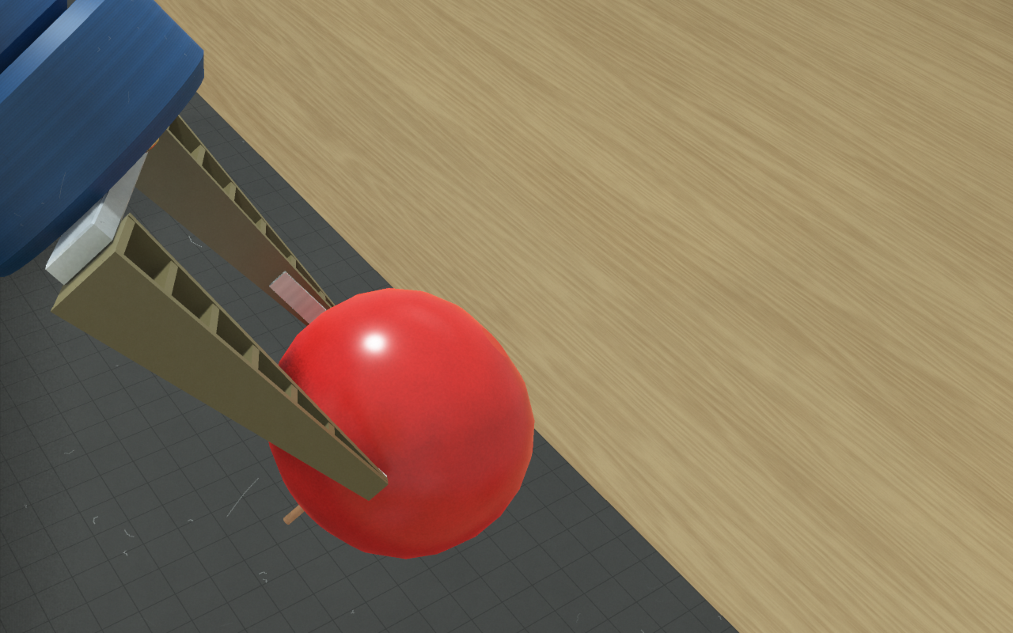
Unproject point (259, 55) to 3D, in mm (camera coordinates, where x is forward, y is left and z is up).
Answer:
(2742, 545, 577)

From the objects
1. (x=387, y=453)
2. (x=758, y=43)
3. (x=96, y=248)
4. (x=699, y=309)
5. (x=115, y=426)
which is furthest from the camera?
(x=758, y=43)

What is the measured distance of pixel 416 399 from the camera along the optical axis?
0.317 metres

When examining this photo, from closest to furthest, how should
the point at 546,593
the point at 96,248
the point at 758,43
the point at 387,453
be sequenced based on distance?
the point at 96,248, the point at 387,453, the point at 546,593, the point at 758,43

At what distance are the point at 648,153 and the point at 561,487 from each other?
78.88 inches

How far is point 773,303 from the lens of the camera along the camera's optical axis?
217.7 centimetres

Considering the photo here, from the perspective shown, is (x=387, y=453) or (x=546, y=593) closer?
(x=387, y=453)

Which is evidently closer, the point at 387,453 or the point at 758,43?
the point at 387,453

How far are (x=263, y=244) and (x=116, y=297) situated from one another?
0.358ft

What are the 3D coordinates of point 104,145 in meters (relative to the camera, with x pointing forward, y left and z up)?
(0.275, 0.089, 0.038)

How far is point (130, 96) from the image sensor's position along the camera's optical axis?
278 mm

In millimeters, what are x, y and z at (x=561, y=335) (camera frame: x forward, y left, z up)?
(2079, -92, -33)

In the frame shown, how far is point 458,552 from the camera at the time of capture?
0.549 meters

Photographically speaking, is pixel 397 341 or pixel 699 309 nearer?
pixel 397 341

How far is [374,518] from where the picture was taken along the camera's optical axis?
0.323 meters

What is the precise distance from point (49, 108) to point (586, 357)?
1792 millimetres

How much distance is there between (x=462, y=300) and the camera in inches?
84.09

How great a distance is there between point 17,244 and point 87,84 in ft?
0.130

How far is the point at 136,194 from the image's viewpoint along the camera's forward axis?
74.1 centimetres

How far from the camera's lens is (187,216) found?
360mm

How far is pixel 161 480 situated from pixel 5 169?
324mm

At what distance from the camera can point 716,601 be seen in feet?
5.508

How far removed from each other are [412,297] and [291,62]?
2.488 metres
